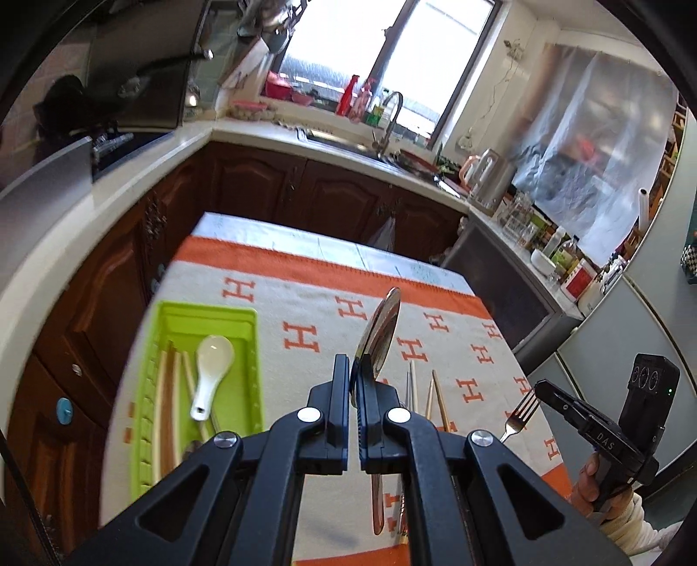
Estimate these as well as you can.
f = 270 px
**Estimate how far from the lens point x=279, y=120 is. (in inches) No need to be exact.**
Close to 43 inches.

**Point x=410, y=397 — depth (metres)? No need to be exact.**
About 0.33 metres.

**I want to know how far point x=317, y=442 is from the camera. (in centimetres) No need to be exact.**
Roughly 7 centimetres.

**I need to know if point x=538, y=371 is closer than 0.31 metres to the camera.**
nope

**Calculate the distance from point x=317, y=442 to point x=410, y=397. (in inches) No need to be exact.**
My estimate is 12 inches.

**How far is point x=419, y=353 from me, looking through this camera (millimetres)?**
404 millimetres from the camera.

